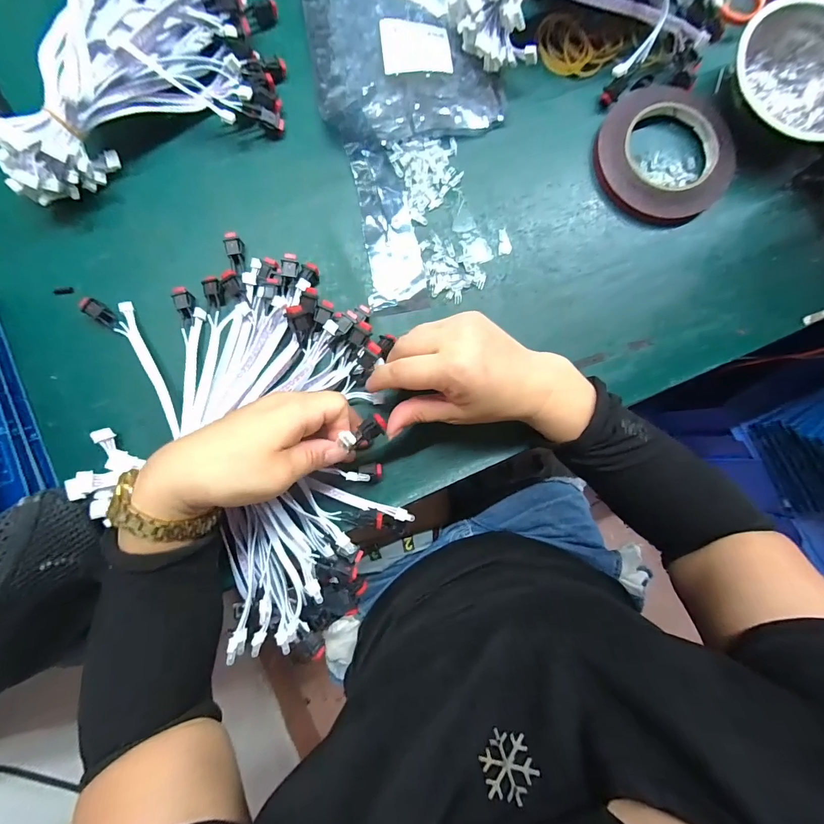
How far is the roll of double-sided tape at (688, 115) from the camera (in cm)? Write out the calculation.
Edges: (593, 155), (736, 155)
Physical size ≈ 12.8 cm
Size in the image = 736 − 593 = 143 px
Focal length ≈ 380 px
Distance = focal length × physical size / size in the image = 380 × 12.8 / 143 = 34.0 cm
